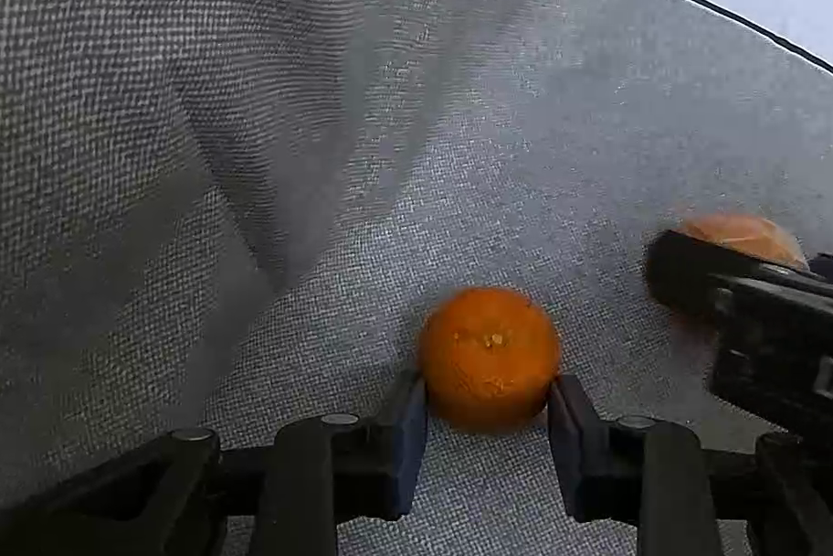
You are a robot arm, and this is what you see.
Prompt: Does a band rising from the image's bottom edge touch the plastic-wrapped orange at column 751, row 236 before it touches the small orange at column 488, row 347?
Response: No.

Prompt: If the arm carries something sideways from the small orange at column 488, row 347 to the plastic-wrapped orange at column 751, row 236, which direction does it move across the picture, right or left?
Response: Right.

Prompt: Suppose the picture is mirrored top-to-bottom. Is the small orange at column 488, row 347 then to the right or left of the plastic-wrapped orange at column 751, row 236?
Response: Left.

